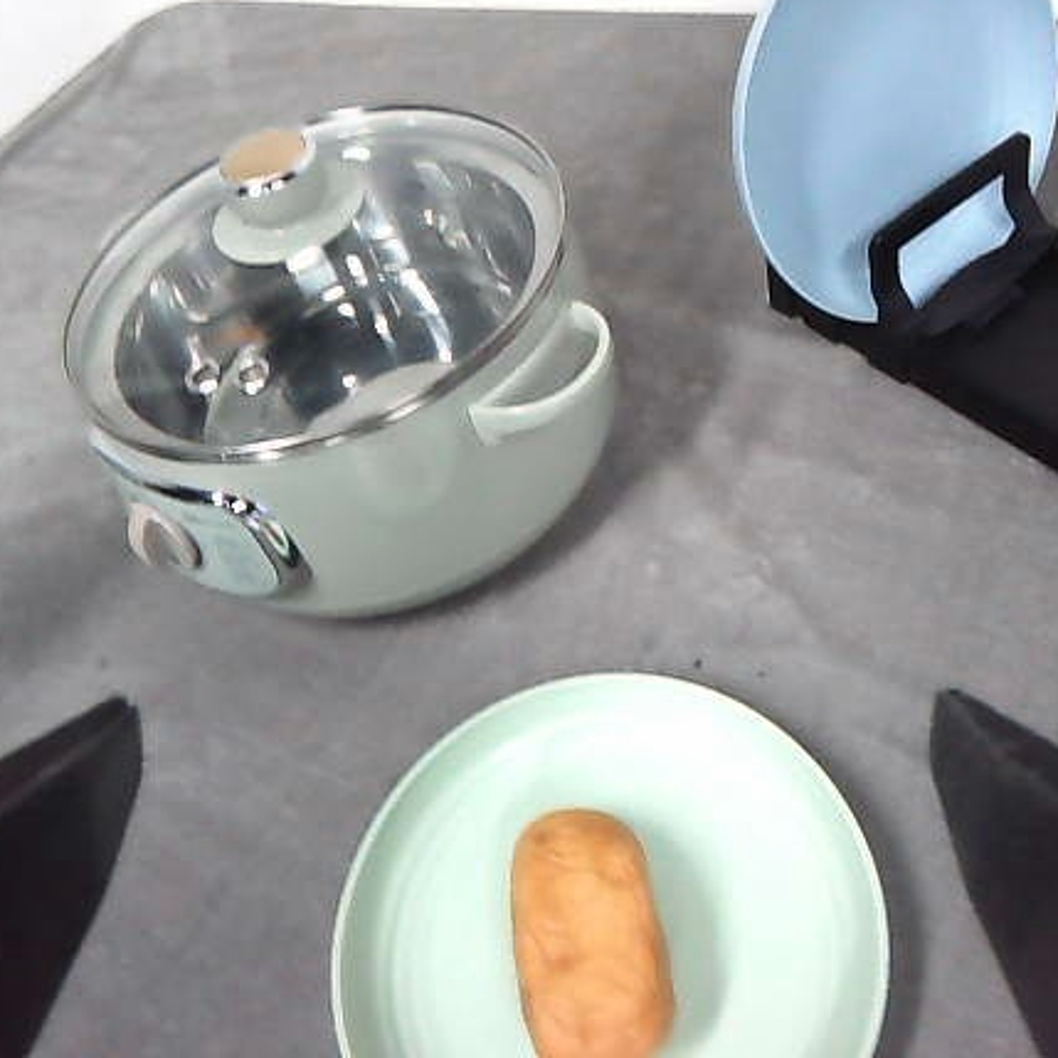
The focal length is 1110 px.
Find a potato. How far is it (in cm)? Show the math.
Position in the image: (593, 930)
Edge pixels: (515, 938), (663, 930)
Size in pixels = sqrt((663 - 515)^2 + (938 - 930)^2) = 148 px
Physical size ≈ 5.0 cm
Depth = focal length * physical size / size in pixels = 1110 * 5.0 / 148 = 37.5 cm
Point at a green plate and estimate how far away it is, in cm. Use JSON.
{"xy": [442, 911], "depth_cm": 43.6}
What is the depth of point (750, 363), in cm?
59.8
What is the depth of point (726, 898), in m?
0.42
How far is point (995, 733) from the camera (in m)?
0.11
